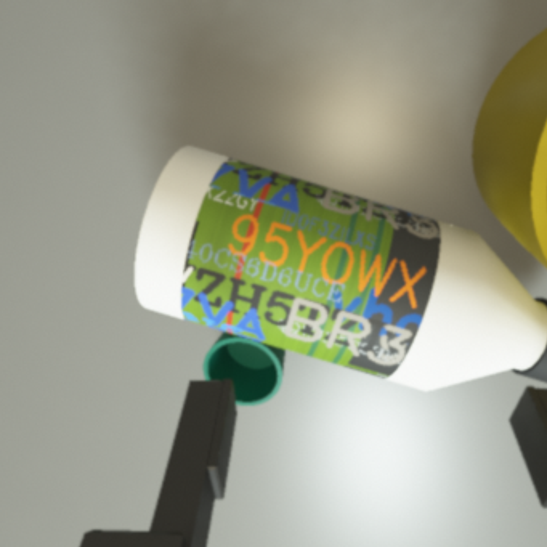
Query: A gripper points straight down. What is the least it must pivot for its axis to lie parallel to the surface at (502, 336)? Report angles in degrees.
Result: 57
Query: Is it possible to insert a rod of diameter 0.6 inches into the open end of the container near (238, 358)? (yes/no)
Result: yes
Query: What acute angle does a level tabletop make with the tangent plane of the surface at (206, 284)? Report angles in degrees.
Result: 5
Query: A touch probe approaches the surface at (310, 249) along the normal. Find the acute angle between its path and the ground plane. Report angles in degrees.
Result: 57
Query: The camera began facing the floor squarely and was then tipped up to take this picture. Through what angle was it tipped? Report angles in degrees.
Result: 23
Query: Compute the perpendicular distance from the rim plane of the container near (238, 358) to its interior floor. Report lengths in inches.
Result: 1.0
